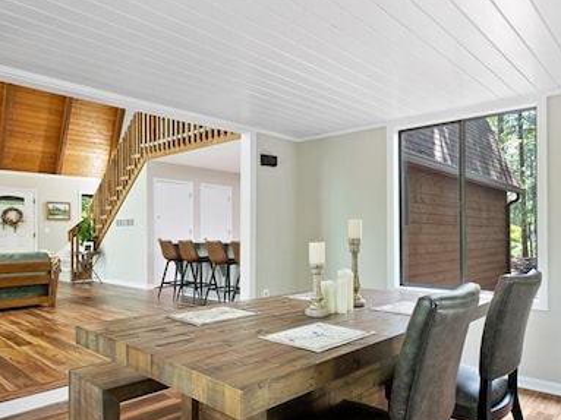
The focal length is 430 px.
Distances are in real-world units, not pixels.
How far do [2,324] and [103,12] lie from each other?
4.52 metres

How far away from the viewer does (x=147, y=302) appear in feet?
21.4

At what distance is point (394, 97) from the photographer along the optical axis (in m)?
3.38

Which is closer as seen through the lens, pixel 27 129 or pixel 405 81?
pixel 405 81

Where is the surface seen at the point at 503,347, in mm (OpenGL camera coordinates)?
(954, -590, -1773)

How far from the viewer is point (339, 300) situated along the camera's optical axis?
2.11m

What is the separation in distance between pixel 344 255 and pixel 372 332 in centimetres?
279

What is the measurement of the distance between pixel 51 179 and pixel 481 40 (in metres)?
10.0

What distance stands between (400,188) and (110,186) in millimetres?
7355

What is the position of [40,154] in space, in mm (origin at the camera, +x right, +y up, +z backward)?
(-5174, 1180, -9510)

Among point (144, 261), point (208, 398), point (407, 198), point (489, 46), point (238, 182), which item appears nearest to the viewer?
point (208, 398)

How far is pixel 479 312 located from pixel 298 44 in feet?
5.79

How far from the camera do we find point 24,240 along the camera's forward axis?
965 centimetres

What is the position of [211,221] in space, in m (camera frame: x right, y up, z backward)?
(-1.48, -0.27, -9.38)

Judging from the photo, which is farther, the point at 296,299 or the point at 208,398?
the point at 296,299

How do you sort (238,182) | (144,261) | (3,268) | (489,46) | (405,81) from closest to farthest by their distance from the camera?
1. (489,46)
2. (405,81)
3. (3,268)
4. (144,261)
5. (238,182)

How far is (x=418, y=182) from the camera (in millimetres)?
4212

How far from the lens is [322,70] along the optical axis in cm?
287

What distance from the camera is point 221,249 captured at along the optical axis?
6.08 metres

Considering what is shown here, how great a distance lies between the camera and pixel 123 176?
29.9 feet

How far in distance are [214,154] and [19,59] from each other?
4.84 meters

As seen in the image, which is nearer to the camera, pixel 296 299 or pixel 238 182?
pixel 296 299

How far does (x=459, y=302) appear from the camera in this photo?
125 cm
